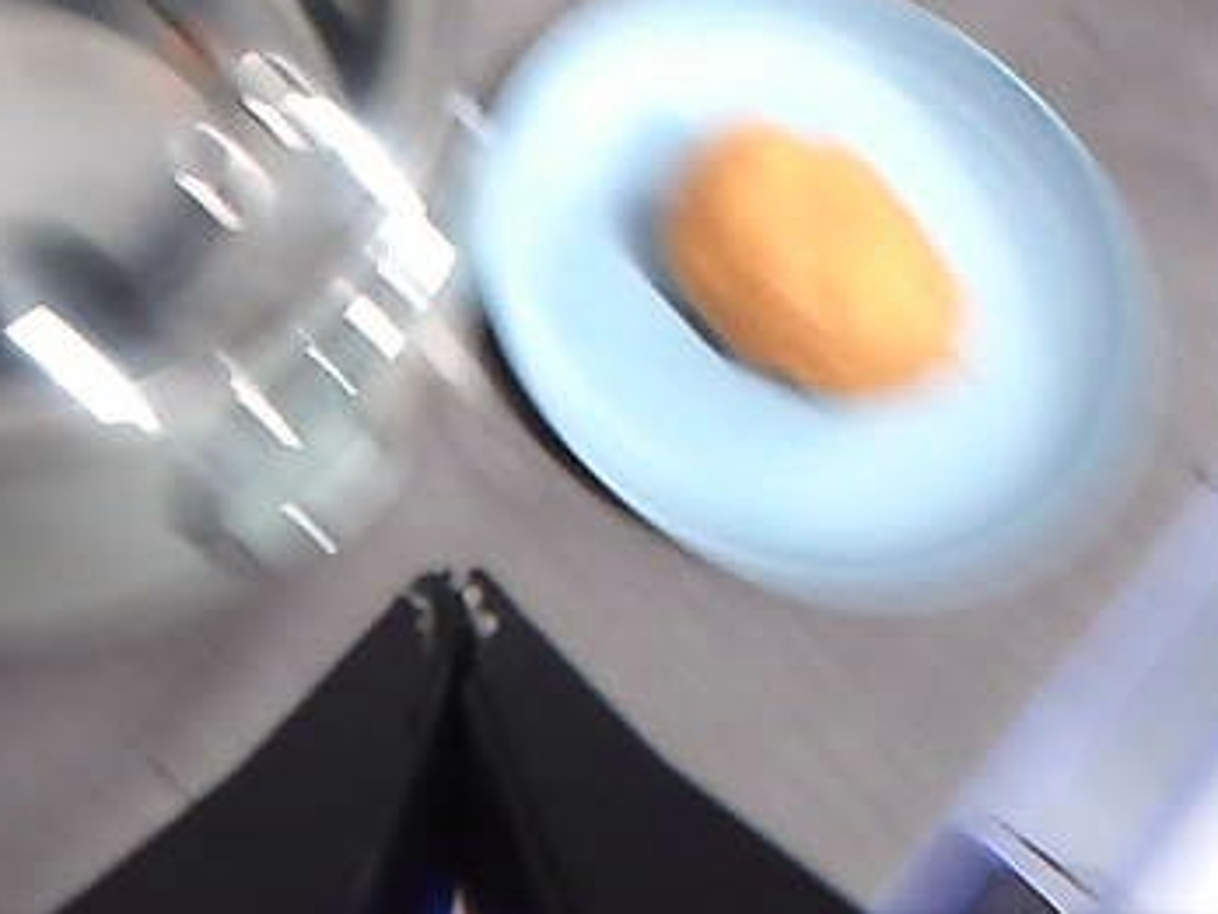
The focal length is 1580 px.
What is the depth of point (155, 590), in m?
0.395
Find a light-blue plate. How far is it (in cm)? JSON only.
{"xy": [922, 495], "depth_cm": 46.3}
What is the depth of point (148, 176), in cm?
43.3
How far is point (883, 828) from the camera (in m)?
0.428
